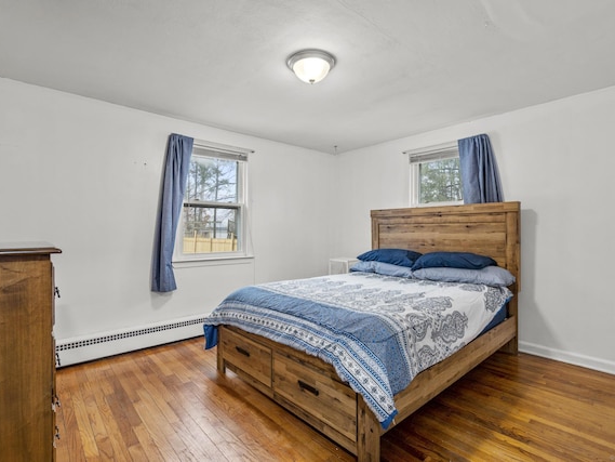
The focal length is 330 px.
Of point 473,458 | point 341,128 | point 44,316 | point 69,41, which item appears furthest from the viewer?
point 341,128

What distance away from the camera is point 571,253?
2927 mm

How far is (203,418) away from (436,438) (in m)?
1.42

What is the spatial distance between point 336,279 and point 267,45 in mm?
2082

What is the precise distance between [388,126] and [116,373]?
3.64m

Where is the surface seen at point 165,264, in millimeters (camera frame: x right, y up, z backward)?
(-1444, -342, -3465)

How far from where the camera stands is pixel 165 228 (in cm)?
347

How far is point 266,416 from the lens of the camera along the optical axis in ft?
7.04

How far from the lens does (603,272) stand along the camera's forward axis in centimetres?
276

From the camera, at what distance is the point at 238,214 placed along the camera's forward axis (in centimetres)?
427

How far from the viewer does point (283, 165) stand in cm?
465

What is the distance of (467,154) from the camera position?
350 centimetres

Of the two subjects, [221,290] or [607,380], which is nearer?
[607,380]

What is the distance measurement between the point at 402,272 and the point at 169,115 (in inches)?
116

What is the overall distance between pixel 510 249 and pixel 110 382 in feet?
12.1

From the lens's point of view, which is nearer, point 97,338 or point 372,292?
point 372,292

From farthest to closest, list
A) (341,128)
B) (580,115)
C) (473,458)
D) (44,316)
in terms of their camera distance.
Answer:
(341,128)
(580,115)
(473,458)
(44,316)

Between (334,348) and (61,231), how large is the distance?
271cm

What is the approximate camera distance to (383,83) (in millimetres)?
2743

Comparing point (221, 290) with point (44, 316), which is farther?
point (221, 290)

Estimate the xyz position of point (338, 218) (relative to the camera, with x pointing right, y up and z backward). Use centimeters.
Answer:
(49, 20, -514)

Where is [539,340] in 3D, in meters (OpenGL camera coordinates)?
(2.25, -1.05, -3.11)

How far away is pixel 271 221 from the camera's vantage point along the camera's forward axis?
4.51 metres
